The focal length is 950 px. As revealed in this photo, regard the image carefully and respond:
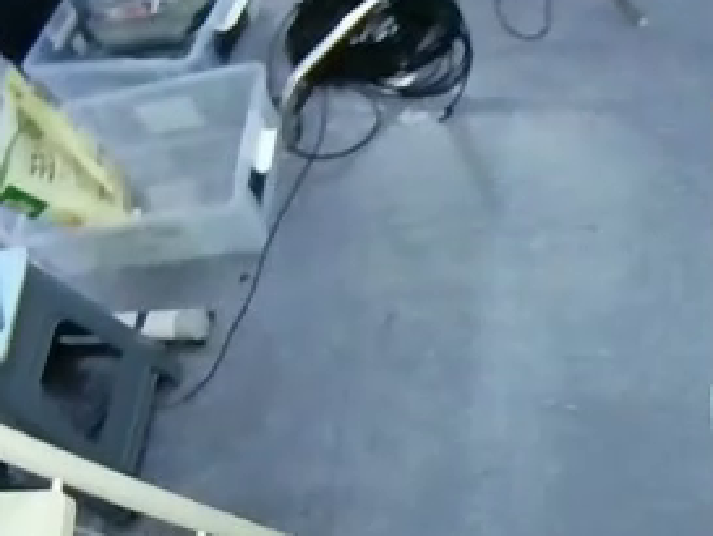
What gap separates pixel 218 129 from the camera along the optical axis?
6.323 feet

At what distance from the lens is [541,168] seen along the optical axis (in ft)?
5.67

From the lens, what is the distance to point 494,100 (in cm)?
185.1

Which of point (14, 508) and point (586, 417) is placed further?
point (586, 417)

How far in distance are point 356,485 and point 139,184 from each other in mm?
850

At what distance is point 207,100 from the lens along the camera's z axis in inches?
74.69

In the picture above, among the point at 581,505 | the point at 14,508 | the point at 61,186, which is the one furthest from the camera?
the point at 61,186

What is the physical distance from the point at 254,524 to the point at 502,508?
39.5cm

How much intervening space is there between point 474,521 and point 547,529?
119 millimetres

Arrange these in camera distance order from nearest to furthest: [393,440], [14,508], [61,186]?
[14,508], [393,440], [61,186]

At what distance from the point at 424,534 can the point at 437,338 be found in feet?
1.14

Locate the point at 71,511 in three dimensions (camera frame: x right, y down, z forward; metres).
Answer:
(-0.401, 0.323, 1.243)

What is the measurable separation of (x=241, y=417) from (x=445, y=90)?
0.76m

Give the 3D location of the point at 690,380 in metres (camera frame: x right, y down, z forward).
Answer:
(0.528, 0.176, 1.428)

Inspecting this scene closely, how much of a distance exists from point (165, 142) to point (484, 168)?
0.68 meters

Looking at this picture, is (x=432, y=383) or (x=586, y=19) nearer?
(x=432, y=383)

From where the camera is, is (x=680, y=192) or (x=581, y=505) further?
(x=680, y=192)

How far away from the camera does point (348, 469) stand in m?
1.57

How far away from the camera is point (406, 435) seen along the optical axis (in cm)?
156.0

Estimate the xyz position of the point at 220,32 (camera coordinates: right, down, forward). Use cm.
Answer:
(-31.0, -51.9, 205.2)

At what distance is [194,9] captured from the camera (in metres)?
2.06

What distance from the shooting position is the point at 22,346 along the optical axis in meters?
1.38

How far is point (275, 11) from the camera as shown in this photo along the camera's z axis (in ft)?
7.21
